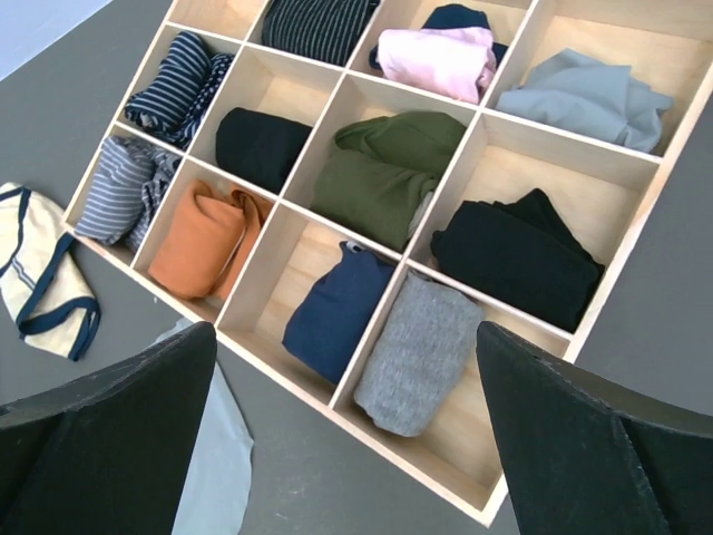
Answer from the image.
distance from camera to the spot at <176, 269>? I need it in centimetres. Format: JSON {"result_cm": 35.0}
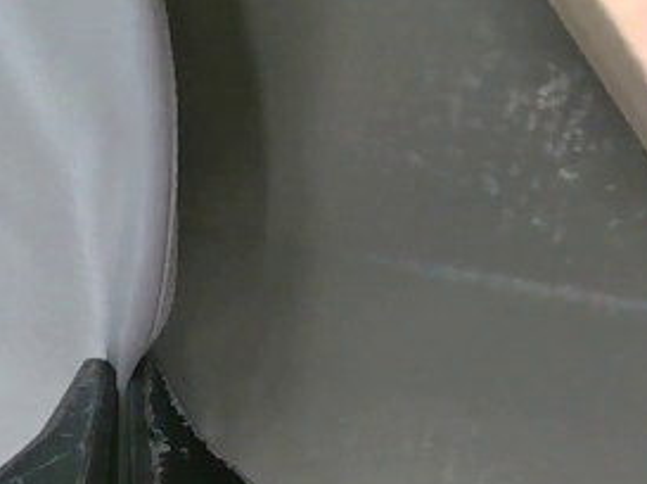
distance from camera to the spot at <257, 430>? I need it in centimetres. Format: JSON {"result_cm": 16.2}
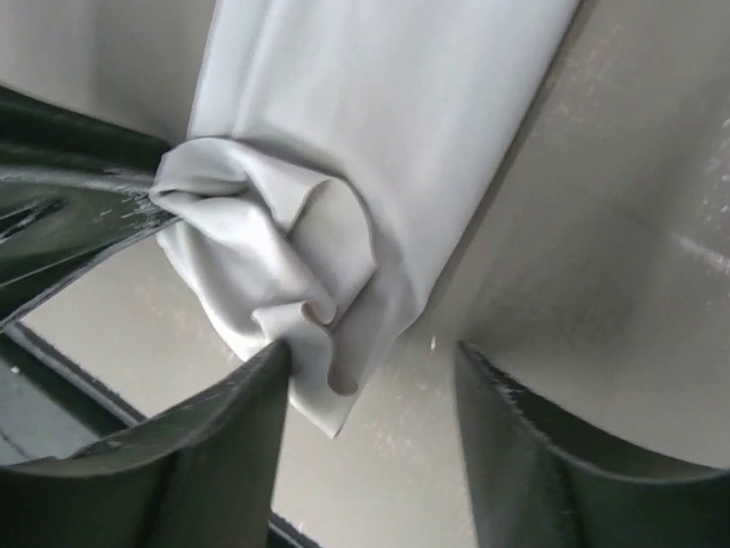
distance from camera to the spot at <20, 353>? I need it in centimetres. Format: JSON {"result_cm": 29.8}
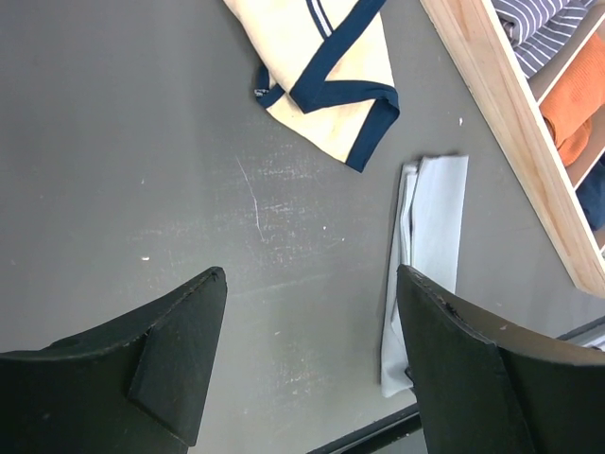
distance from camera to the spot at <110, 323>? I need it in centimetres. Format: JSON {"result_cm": 8.9}
